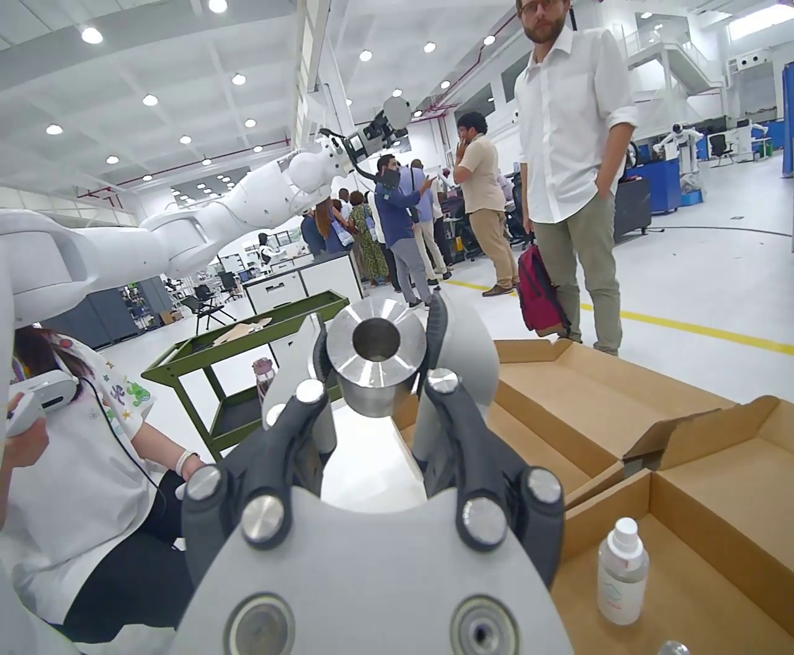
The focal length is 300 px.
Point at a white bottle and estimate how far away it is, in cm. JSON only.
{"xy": [624, 562], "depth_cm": 21.1}
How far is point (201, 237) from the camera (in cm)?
56.8
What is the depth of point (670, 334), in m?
1.509
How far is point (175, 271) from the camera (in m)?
0.546
